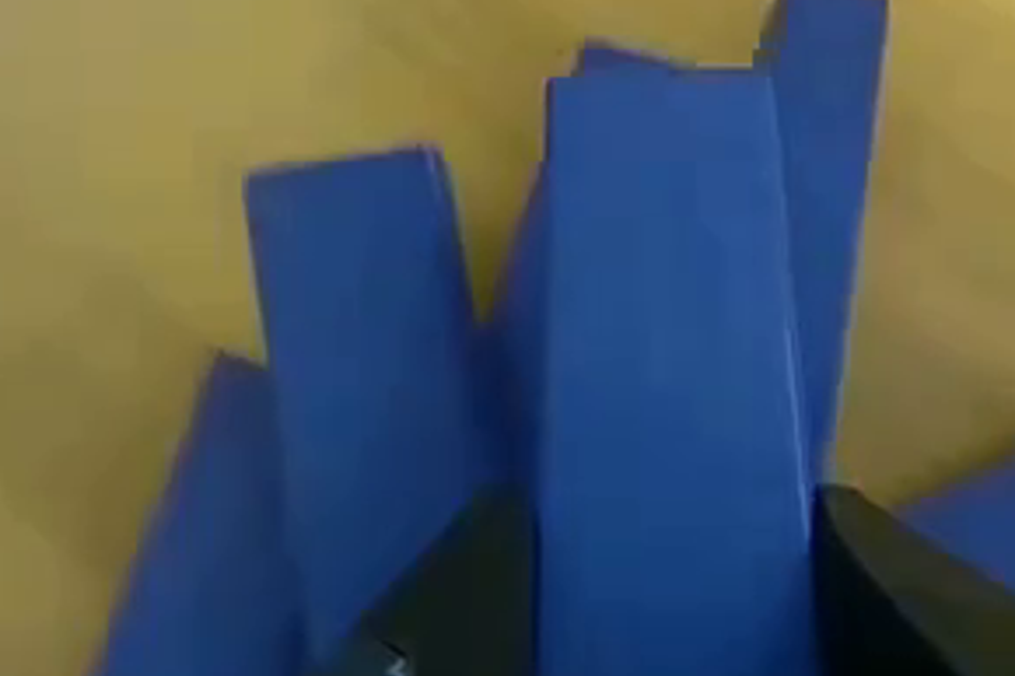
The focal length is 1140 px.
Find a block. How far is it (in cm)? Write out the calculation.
Position in the image: (386, 425)
Edges: (279, 414), (487, 388)
Span in pixels = √((487 − 279)² + (414 − 388)²) = 210 px
Physical span ≈ 2.4 cm
Distance from the camera = focal length × physical span / span in pixels = 1140 × 2.4 / 210 = 13.0 cm
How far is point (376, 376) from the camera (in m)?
0.131
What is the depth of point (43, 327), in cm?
17.2
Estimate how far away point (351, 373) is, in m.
0.131
